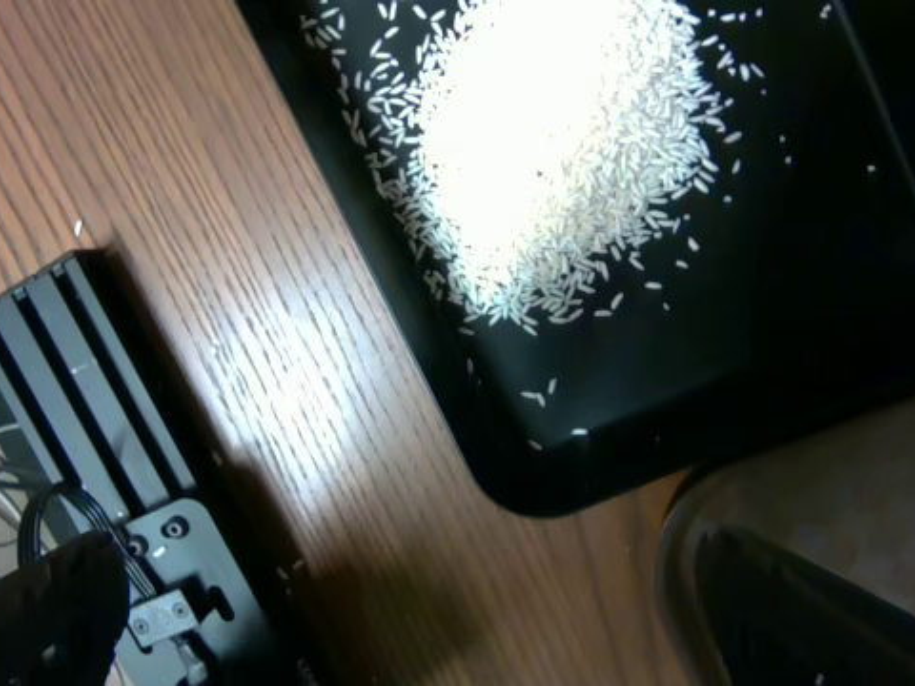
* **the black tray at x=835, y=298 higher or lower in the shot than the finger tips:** higher
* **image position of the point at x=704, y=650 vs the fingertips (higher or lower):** lower
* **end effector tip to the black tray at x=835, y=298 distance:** 20.0cm
